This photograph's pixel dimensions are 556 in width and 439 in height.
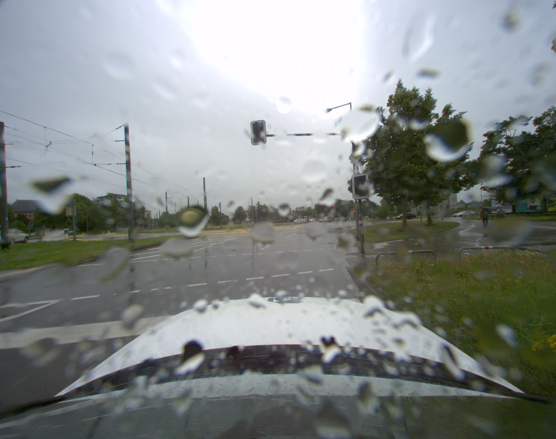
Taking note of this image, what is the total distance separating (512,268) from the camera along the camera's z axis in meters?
3.97

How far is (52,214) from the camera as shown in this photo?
52.2 metres

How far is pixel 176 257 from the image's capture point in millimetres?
8519

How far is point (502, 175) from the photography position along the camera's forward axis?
112ft

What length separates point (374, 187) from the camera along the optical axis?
1801 centimetres

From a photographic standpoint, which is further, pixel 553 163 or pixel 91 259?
pixel 553 163

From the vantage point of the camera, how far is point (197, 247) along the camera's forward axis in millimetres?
11410

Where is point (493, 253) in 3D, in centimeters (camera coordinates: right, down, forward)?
(548, 90, 539)

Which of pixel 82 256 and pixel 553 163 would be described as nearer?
pixel 82 256

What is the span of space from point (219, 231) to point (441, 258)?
2411cm

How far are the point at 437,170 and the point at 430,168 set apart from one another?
56 centimetres

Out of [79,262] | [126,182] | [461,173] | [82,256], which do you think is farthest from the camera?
[461,173]

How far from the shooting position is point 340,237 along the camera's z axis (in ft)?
44.9

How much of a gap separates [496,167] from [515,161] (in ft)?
11.4

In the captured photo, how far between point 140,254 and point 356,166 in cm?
1046

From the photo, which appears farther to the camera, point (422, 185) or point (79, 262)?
point (422, 185)

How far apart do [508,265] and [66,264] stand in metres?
13.0

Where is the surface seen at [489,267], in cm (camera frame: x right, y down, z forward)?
(454, 107, 454)

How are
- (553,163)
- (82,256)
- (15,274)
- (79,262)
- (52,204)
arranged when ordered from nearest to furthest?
(15,274) < (79,262) < (82,256) < (553,163) < (52,204)

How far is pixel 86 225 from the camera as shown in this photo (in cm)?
5902

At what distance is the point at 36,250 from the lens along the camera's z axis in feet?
45.2

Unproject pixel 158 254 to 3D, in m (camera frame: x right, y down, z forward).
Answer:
(-5.64, 1.63, 9.49)

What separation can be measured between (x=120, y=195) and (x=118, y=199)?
3.25 m
